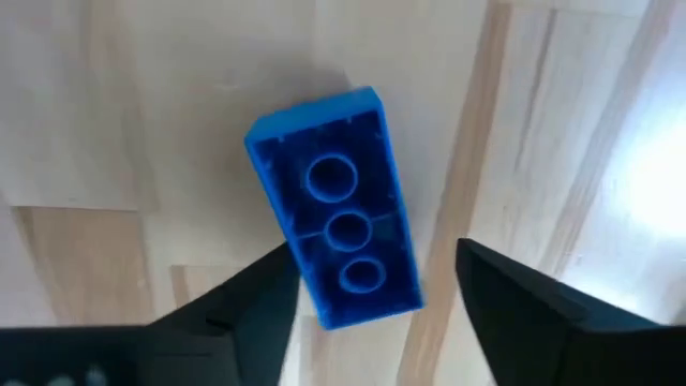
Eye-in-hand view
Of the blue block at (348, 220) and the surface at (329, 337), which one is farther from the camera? The surface at (329, 337)
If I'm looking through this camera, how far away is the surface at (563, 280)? 5.3 inches
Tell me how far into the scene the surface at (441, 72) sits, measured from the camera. 3.8 inches
